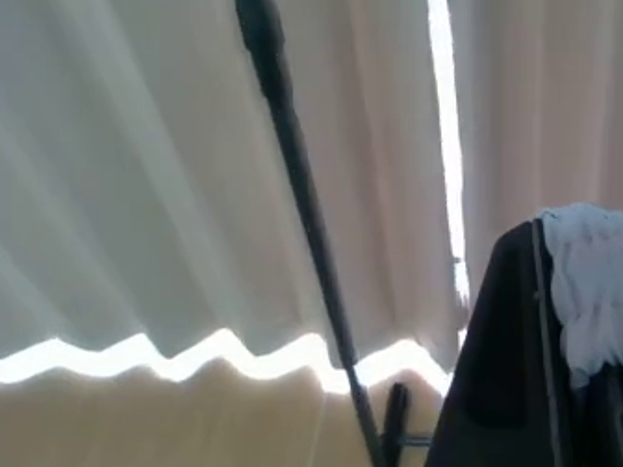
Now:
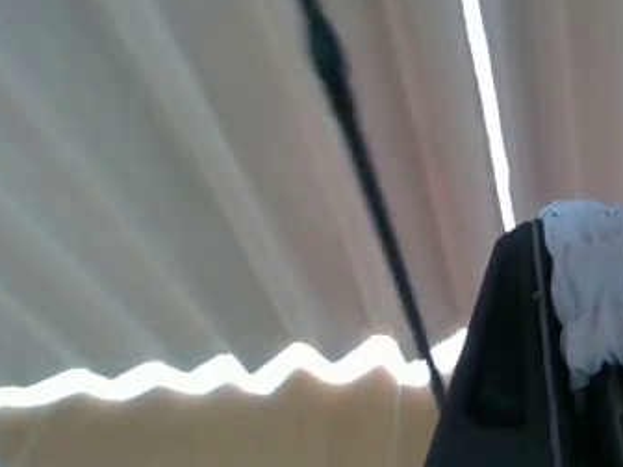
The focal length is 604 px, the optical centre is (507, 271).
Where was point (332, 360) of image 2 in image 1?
[256, 354]
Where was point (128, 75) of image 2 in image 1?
[51, 16]
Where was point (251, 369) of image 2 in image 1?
[168, 354]
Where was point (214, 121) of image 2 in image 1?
[146, 81]
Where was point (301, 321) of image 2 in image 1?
[227, 310]
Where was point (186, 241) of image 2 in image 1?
[105, 210]
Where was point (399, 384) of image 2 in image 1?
[324, 388]
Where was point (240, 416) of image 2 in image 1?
[151, 404]
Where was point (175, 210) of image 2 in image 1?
[95, 174]
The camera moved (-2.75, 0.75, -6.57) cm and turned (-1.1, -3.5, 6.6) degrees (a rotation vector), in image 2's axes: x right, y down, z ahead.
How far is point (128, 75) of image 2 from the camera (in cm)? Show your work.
In image 1: (51, 16)
Lens distortion: small
Without the rotation = (51, 16) rotated by (1.1, 3.5, -6.6) degrees = (78, 64)
Shift in x = 78 - 128 = -50 px
Pixels from centre = 78 - 507 = -429 px
Depth = (focal length * move right - pixels from centre * move ahead) / shift = (604 * (-2.75) - (-429) * (-6.57)) / (-50) = (-1661 - 2818.53) / (-50) = -4479.53 / (-50) = 89.6 cm
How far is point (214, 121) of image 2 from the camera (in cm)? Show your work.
In image 1: (146, 81)
Lens distortion: small
Without the rotation = (146, 81) rotated by (1.1, 3.5, -6.6) degrees = (173, 115)
Shift in x = 173 - 214 = -41 px
Pixels from centre = 173 - 507 = -334 px
Depth = (focal length * move right - pixels from centre * move ahead) / shift = (604 * (-2.75) - (-334) * (-6.57)) / (-41) = (-1661 - 2194.38) / (-41) = -3855.38 / (-41) = 94.0 cm
